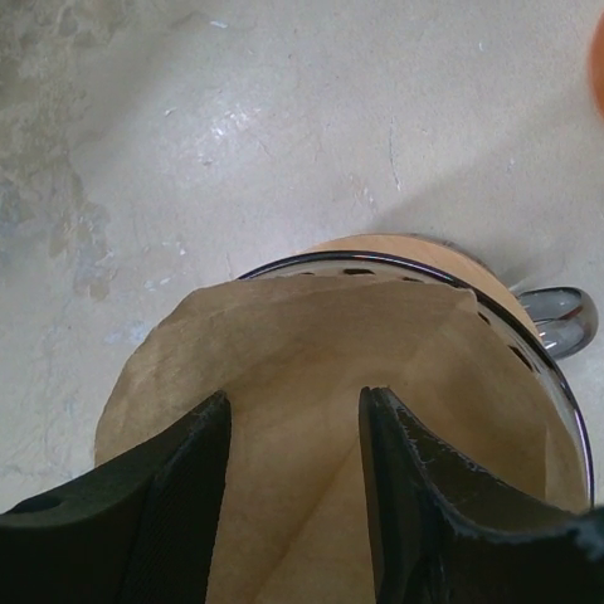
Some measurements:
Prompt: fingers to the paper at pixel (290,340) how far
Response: Around 2.6 cm to the paper at pixel (290,340).

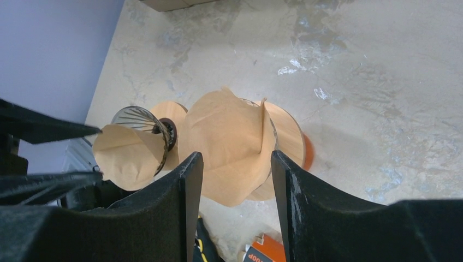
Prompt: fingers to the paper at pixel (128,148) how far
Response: Around 25.1 cm to the paper at pixel (128,148).

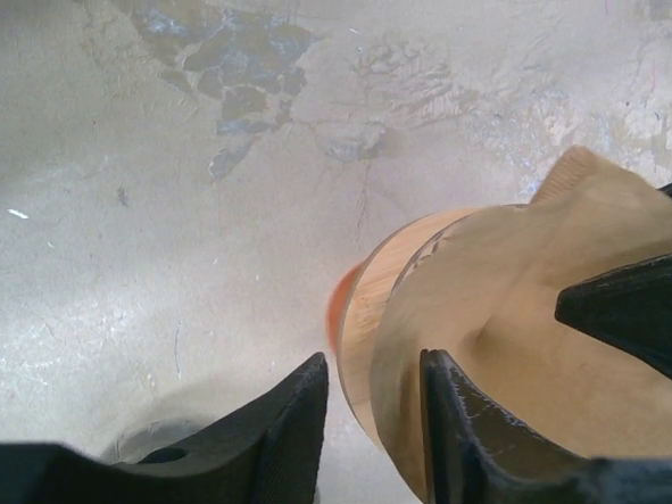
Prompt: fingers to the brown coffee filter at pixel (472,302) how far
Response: Around 3.2 cm to the brown coffee filter at pixel (472,302).

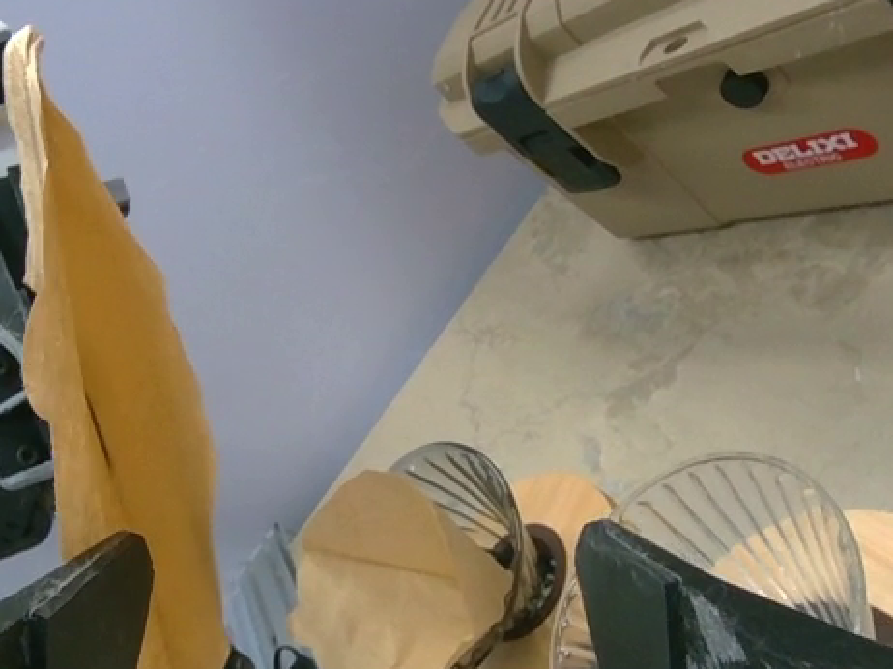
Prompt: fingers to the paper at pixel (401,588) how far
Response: Around 21.1 cm to the paper at pixel (401,588).

